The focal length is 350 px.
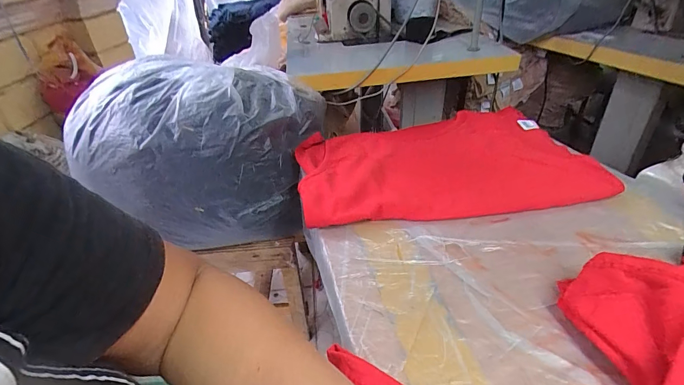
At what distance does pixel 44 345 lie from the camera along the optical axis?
0.559 ft

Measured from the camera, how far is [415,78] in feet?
2.615

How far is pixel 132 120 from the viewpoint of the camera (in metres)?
0.629

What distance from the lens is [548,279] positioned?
41.4cm

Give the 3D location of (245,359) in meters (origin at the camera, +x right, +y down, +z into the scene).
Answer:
(-0.061, 0.106, 0.224)

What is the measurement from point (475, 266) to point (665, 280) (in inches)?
6.93

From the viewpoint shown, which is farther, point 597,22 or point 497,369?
point 597,22

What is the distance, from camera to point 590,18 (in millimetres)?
907

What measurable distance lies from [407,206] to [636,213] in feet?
0.995

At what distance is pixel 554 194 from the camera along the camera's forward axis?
53.1 centimetres

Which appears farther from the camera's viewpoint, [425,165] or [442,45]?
[442,45]

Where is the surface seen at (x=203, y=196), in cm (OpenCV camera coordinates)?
(-26.5, 0.8, 67.5)

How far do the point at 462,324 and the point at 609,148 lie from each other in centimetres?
93.5

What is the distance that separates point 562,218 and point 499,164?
14.8 cm

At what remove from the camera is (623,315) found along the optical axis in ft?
1.031

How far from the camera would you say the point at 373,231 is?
502mm

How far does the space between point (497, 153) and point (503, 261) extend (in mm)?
273

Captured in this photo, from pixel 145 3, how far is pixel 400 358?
2414 mm

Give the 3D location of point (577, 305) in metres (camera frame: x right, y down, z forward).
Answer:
(0.233, 0.112, 0.349)

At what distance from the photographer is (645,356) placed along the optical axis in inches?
11.52

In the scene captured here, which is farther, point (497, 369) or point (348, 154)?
point (348, 154)

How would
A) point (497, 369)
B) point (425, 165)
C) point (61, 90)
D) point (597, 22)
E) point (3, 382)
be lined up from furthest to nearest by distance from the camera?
point (61, 90) → point (597, 22) → point (425, 165) → point (497, 369) → point (3, 382)

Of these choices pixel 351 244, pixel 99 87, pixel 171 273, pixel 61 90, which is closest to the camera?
pixel 171 273
